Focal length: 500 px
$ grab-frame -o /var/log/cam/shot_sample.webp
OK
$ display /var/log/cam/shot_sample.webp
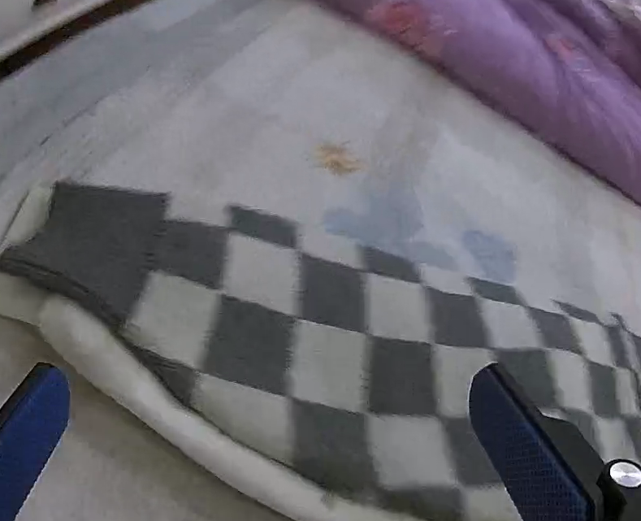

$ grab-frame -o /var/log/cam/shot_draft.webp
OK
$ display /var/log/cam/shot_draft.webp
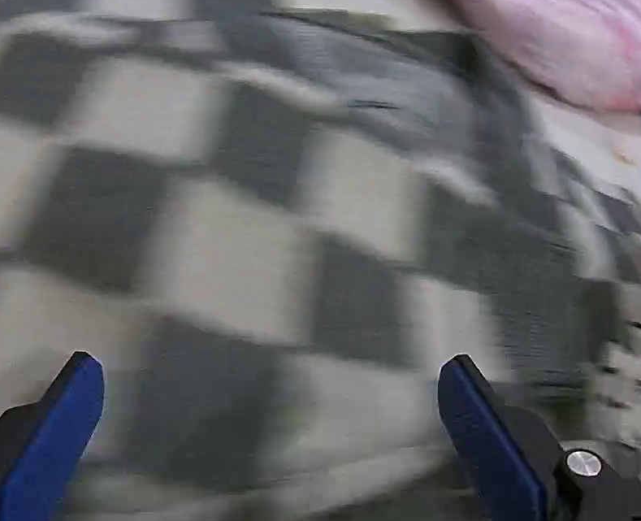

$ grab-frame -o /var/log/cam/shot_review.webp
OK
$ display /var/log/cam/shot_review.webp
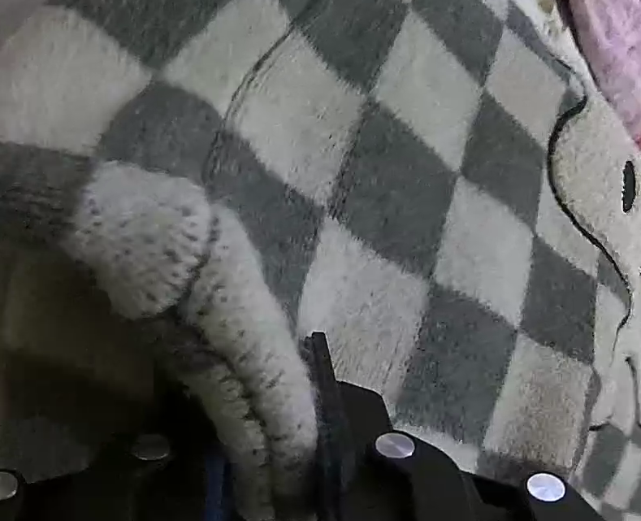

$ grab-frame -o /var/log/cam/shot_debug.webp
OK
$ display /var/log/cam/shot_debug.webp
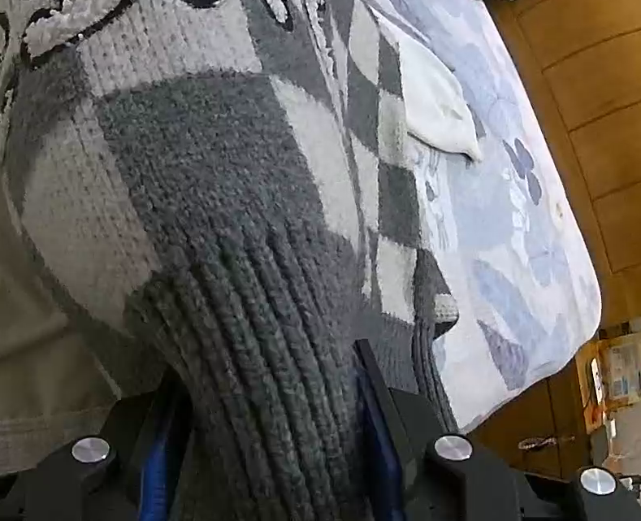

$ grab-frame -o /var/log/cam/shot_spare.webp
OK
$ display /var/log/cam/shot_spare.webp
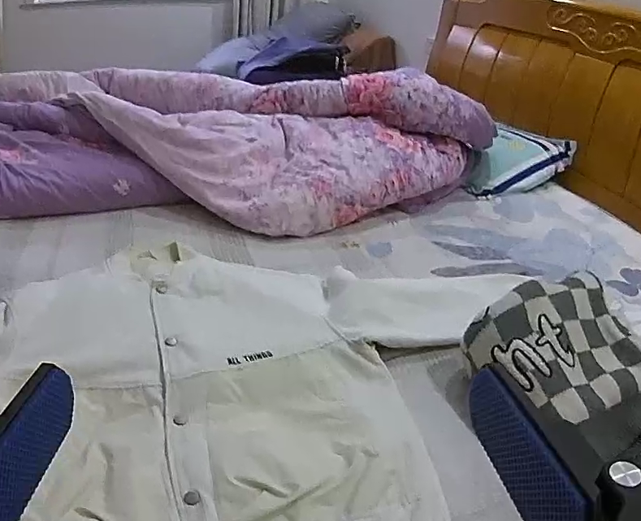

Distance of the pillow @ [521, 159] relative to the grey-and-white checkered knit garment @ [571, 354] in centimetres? approx. 88.7 centimetres
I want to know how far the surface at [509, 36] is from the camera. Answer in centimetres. approx. 162.0 centimetres
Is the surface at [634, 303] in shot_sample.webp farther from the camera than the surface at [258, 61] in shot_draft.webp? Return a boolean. true
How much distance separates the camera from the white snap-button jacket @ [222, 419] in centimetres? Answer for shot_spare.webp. approx. 55.1 centimetres
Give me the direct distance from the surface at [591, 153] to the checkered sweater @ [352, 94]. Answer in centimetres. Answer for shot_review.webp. approx. 17.1 centimetres
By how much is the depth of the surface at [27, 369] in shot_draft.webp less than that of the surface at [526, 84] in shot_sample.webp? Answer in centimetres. 46.6 centimetres
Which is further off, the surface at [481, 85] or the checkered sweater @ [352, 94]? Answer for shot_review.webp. the surface at [481, 85]
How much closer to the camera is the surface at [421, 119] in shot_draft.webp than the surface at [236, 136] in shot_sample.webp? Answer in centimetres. 14.9 centimetres
